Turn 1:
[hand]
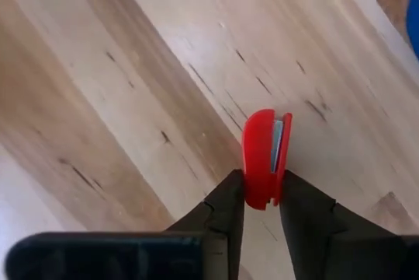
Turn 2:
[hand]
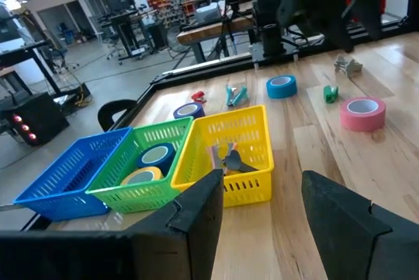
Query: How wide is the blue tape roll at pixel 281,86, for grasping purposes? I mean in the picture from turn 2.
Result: Around 2.5 in.
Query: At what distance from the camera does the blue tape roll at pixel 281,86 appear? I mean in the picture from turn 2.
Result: Around 20.0 in.
